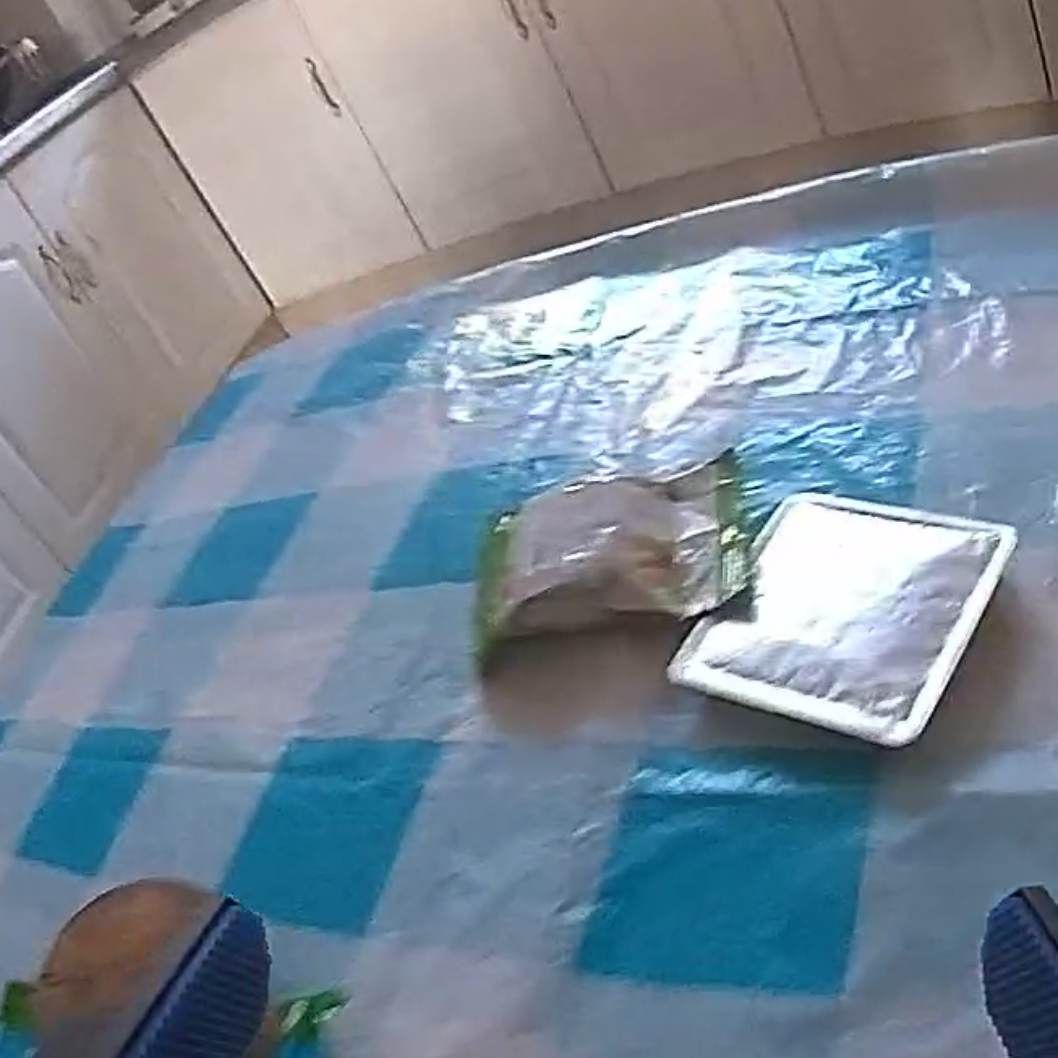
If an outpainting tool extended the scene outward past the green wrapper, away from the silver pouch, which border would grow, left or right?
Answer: left
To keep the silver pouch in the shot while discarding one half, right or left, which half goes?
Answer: left
